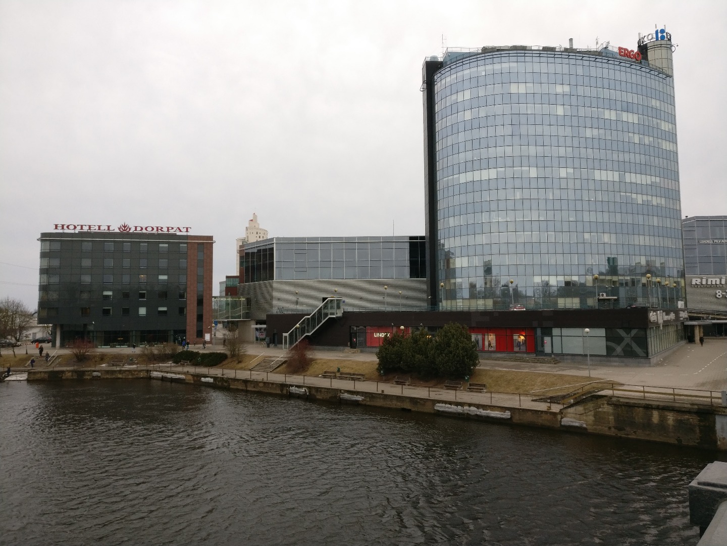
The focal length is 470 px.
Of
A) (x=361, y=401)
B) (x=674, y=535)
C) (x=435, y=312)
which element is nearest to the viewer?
(x=674, y=535)

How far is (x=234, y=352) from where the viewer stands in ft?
222

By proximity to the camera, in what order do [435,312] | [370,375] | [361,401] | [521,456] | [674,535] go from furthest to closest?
[435,312] > [370,375] > [361,401] > [521,456] > [674,535]

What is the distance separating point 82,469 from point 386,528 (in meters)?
19.4

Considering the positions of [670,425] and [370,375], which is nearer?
[670,425]

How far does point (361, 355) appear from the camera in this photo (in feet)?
217

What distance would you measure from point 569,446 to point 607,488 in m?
7.00

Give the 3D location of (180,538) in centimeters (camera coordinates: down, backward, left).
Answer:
(1119, -1992, 771)

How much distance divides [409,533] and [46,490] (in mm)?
19621

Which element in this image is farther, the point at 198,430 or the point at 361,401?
the point at 361,401

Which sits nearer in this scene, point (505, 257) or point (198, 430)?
point (198, 430)

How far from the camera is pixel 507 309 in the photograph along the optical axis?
78.2m

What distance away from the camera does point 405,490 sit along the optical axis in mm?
24422

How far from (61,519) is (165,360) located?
2196 inches

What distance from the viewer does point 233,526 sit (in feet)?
68.7

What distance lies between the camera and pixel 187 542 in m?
19.6

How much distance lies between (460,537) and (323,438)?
51.5 ft

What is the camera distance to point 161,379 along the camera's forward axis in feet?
212

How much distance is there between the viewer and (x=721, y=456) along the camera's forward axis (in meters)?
28.1

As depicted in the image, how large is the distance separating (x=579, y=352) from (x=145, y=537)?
48489 mm

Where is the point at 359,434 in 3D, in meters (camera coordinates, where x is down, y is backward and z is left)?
(11.81, -34.62, 0.28)

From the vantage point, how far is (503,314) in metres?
59.4

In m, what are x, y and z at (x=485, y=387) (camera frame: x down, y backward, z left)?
(10.69, -44.28, -11.50)
